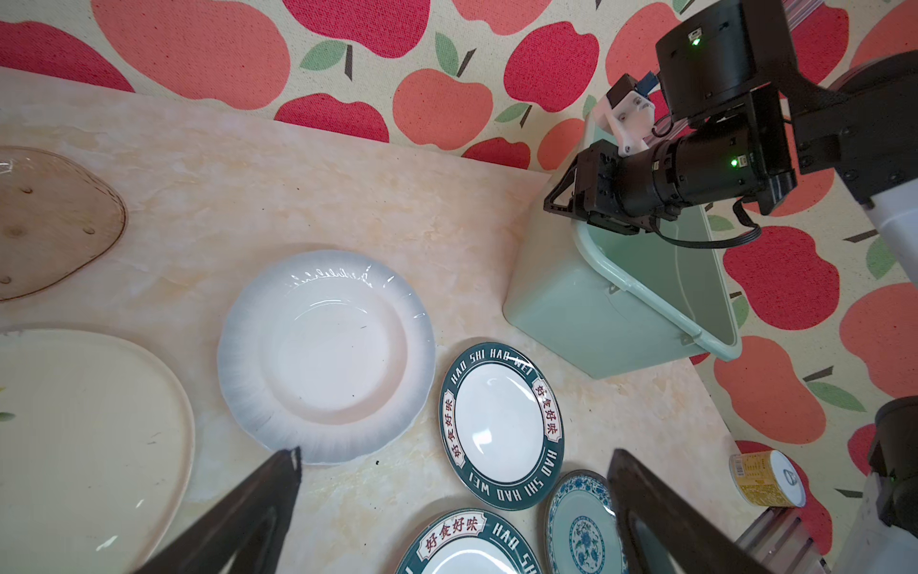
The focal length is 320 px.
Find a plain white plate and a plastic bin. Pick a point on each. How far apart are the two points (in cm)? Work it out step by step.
Plain white plate: pixel (326, 341), depth ≈ 36.1 cm
Plastic bin: pixel (623, 302), depth ≈ 35.3 cm
Difference in the image plane ≈ 33.2 cm
Depth difference = 36.1 - 35.3 = 0.8 cm
Total distance = √(difference in the image plane² + depth difference²) = √(33.2² + 0.8²) = 33.2 cm
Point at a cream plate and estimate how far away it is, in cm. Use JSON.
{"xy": [97, 421], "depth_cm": 25.5}
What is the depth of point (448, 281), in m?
0.481
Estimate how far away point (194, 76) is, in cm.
41.7
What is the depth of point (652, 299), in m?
0.329
